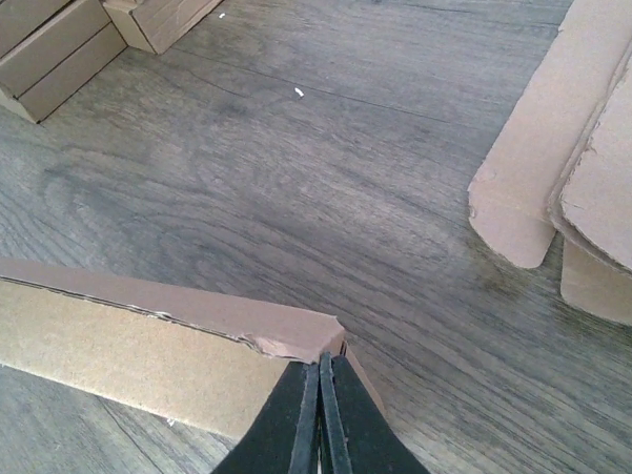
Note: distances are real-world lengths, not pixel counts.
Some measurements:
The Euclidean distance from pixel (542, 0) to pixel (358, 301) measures 32.5 centimetres.
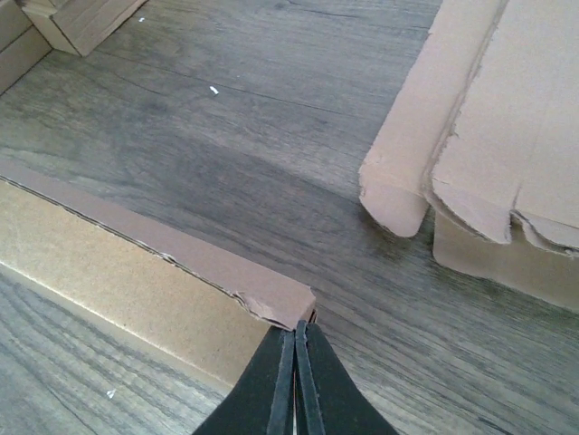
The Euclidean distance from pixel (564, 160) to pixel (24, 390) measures 41.7 centimetres.
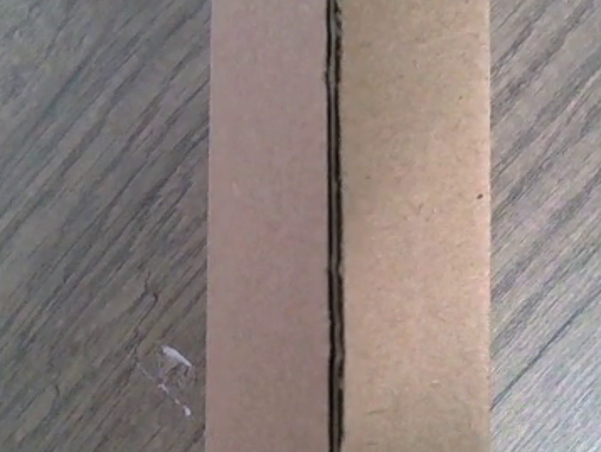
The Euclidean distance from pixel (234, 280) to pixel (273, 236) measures 0.7 centimetres.
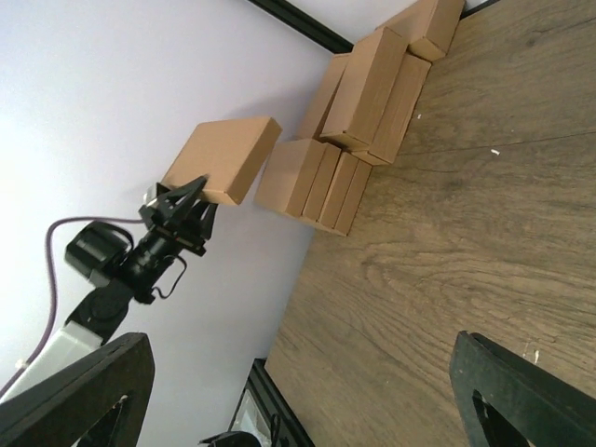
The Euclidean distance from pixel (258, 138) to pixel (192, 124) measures 28.8 centimetres.
